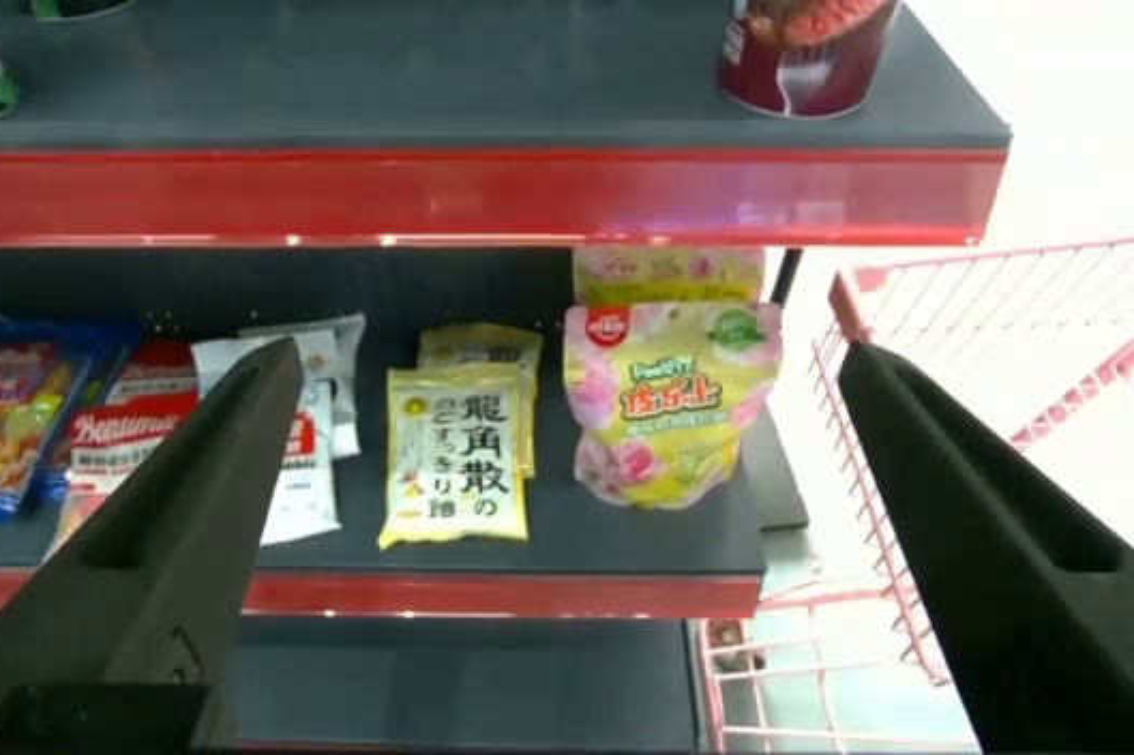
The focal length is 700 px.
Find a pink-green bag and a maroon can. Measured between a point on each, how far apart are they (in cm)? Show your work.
Pink-green bag: pixel (672, 397), depth ≈ 58.9 cm
Maroon can: pixel (807, 54), depth ≈ 28.5 cm
Gap across the image ≈ 14.5 cm
Depth gap = 58.9 − 28.5 = 30.4 cm
Straight-line distance = √(gap across the image² + depth gap²) = √(14.5² + 30.4²) = 33.7 cm
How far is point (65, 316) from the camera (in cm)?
79.3
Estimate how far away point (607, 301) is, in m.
0.652
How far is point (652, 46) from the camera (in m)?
0.350
